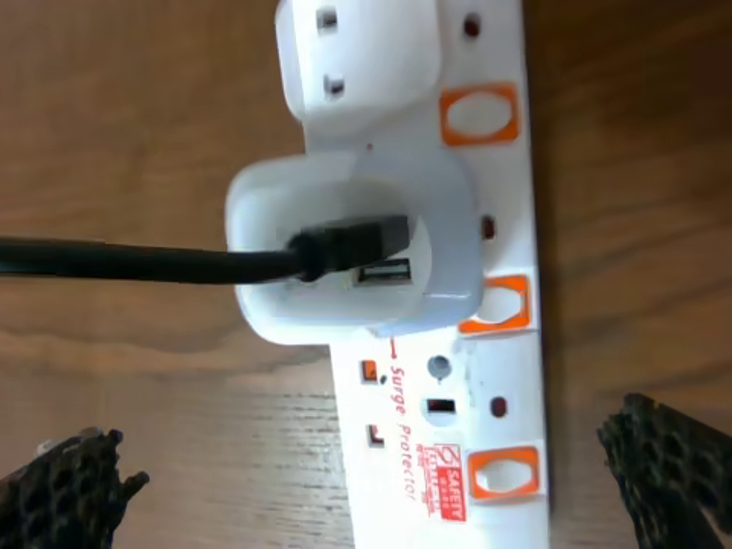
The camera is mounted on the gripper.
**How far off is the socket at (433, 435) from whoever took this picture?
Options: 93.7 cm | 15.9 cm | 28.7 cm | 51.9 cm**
15.9 cm

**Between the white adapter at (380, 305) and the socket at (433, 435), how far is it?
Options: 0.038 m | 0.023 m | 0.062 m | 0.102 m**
0.062 m

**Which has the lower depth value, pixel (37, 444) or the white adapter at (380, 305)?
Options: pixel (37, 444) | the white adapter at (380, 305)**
the white adapter at (380, 305)

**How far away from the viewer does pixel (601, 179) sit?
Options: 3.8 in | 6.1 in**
6.1 in

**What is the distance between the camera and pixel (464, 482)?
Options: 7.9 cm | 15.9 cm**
15.9 cm

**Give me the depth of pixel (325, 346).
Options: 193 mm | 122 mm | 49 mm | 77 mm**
193 mm

